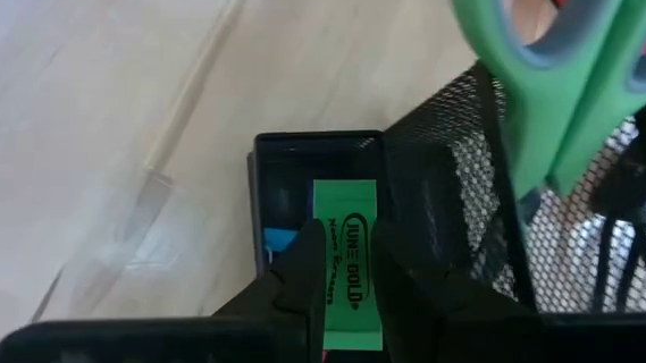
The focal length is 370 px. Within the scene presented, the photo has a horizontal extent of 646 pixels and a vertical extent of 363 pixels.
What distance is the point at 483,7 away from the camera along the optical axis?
72mm

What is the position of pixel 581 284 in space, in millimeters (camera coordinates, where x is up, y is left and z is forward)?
(-57, -144, 206)

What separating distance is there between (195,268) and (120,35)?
11.0 cm

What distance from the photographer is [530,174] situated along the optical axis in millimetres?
102

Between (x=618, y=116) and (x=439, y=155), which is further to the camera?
(x=439, y=155)

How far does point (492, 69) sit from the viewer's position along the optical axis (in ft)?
0.28

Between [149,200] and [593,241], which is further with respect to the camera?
[593,241]

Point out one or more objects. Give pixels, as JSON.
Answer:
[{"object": "black mesh organizer", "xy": [447, 186]}]

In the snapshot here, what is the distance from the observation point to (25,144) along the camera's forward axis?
0.15 m

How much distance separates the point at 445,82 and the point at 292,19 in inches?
3.59

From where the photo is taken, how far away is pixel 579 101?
0.09m

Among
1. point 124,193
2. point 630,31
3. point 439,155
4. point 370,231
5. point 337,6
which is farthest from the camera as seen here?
point 337,6

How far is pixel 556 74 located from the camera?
0.273 ft

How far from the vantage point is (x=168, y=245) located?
155mm

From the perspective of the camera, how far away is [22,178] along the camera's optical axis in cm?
14.5

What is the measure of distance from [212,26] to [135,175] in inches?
3.14

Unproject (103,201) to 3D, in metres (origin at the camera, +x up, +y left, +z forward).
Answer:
(-0.008, 0.090, 0.151)

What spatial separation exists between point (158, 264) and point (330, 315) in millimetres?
88
